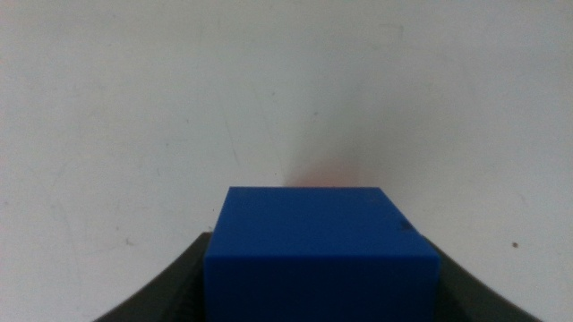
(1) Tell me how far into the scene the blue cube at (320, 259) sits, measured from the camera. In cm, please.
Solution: 10.6
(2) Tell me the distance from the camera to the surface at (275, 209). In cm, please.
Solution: 14.8
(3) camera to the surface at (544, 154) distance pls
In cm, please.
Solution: 25.6
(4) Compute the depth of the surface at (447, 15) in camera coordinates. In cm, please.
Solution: 25.7
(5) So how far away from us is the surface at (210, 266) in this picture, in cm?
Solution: 10.6
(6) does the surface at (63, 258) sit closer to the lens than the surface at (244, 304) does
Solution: no
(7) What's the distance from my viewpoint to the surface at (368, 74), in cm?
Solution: 25.6
